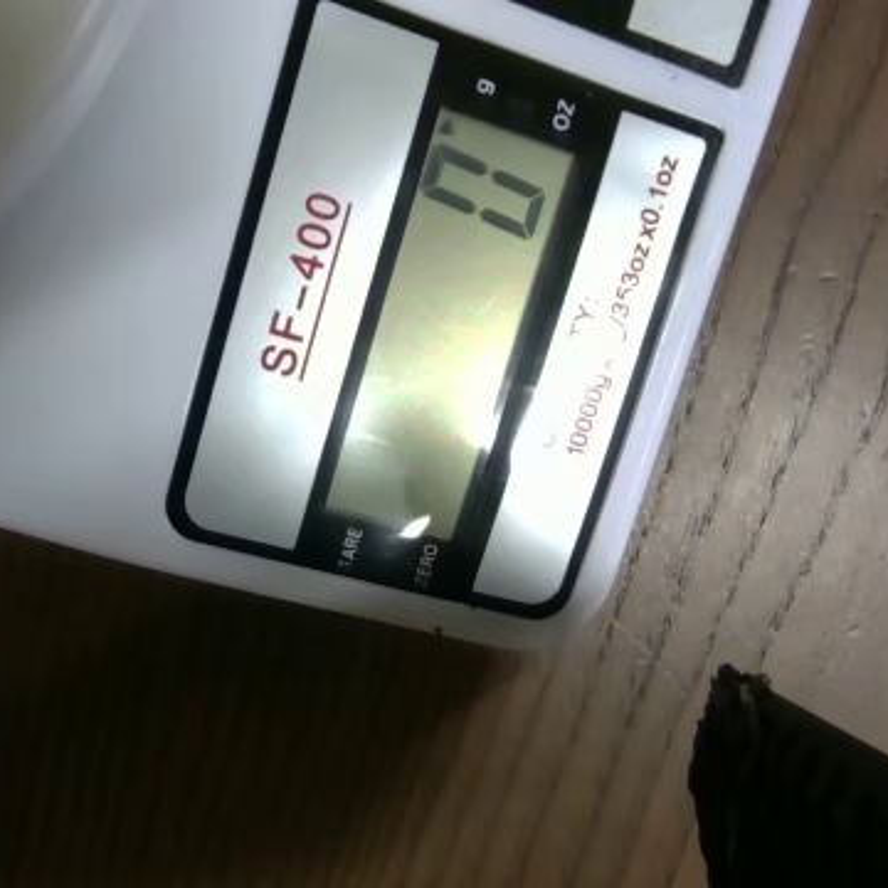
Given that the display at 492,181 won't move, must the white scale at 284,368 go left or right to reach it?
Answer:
right
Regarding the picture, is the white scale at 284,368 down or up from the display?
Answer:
down
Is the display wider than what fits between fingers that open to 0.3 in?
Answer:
Yes.
